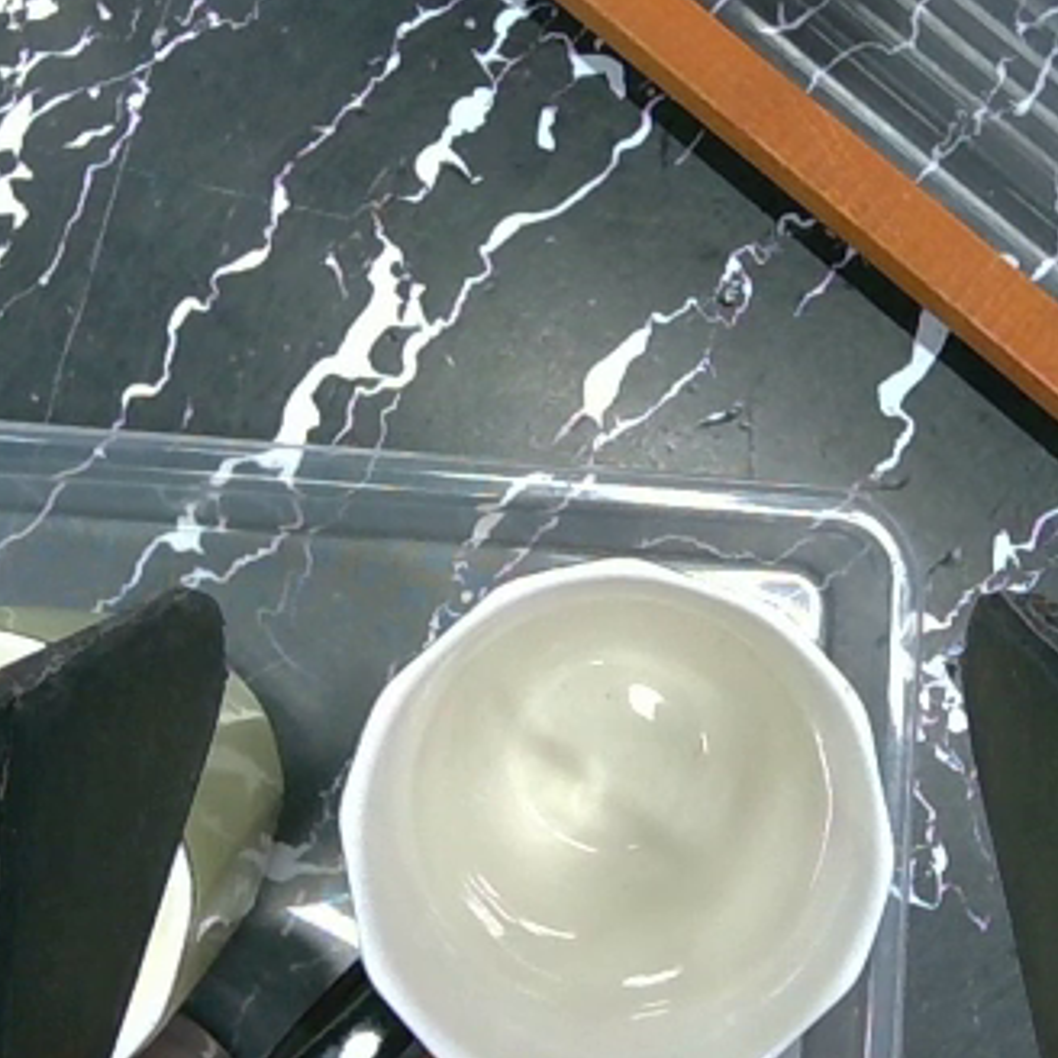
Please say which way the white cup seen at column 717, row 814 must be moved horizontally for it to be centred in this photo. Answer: left
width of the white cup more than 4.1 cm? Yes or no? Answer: yes
